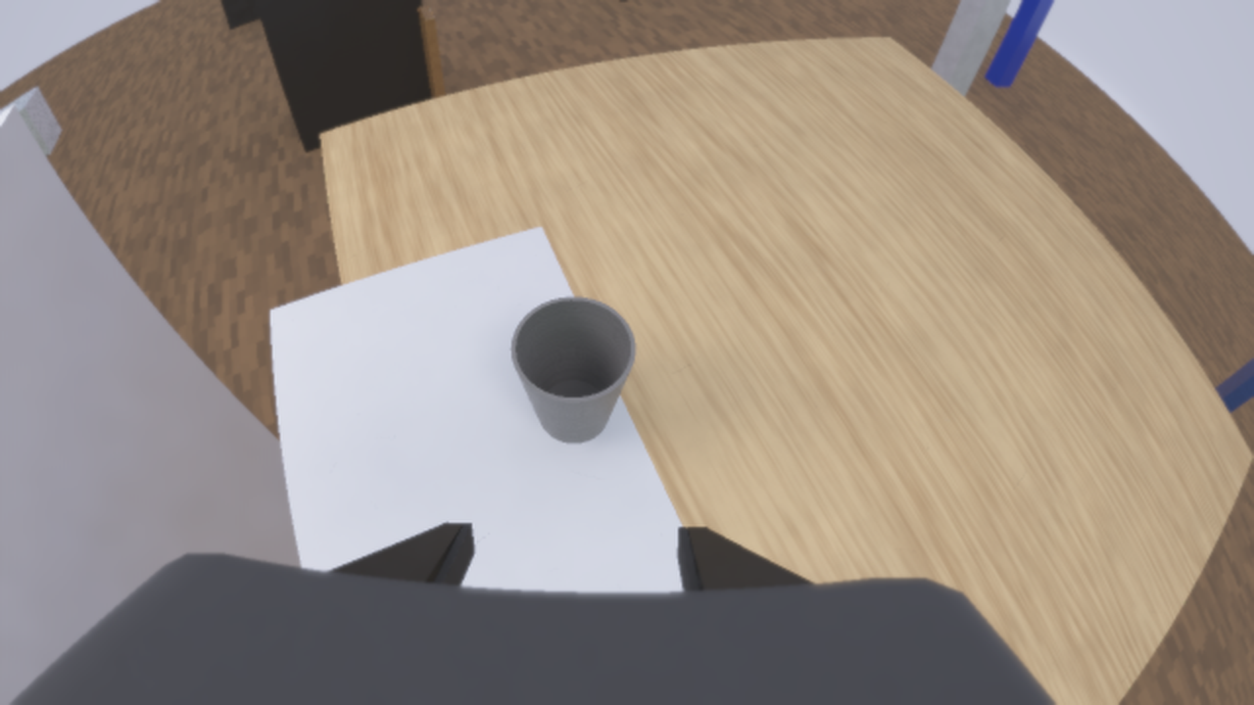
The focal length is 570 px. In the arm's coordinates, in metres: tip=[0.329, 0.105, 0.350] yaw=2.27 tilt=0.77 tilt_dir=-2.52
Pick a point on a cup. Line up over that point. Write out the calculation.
Cup: at (573, 365)
Spot straight below the gripper: (578, 633)
Error right in the picture ≈ -0.009 m
Error up in the picture ≈ 0.197 m
Picture right, in the arm's axes = (cos(yaw), sin(yaw)) = (cos(2.27), sin(2.27)) = (-0.644, 0.765)
Picture up, in the arm's axes = (-sin(yaw), cos(yaw)) = (-0.765, -0.644)
Move = error right × picture right + error up × picture up = -0.009 × (-0.644, 0.765) + 0.197 × (-0.765, -0.644) = (-0.145, -0.134) m
Target = tip + move = (0.329, 0.105) + (-0.145, -0.134) = (0.184, -0.029) m
Length of the move = √((-0.145)² + (-0.134)²) = 0.197 m
Already lined up (within 0.02 m)? 0.197 ≥ 0.02, so no
